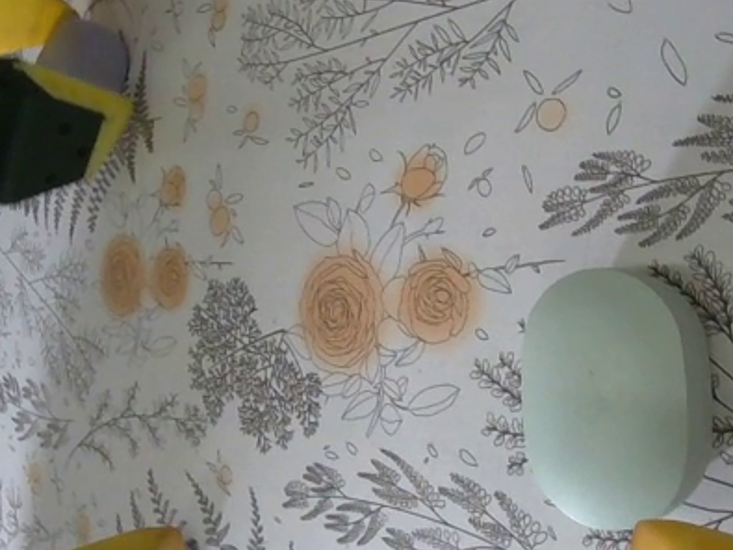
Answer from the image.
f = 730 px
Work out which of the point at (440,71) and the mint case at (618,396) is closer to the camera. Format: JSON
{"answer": "mint case at (618,396)"}
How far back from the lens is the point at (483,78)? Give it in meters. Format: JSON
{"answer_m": 0.215}
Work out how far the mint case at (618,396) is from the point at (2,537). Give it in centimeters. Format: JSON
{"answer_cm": 41.0}
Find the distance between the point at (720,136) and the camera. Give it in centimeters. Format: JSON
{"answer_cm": 16.9}
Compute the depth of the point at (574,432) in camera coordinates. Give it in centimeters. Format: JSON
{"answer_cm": 16.3}
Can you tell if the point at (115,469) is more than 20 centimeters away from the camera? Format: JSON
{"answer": true}
